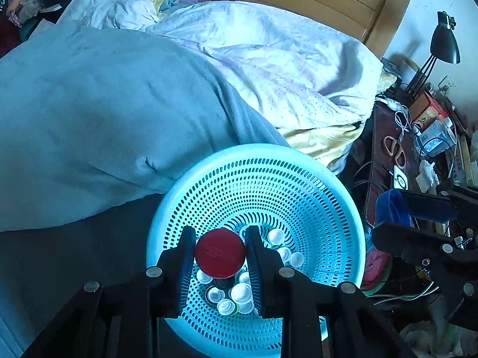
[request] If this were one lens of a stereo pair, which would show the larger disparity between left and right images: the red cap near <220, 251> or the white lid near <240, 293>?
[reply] the red cap
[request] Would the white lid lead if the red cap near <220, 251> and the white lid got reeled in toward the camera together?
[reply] no
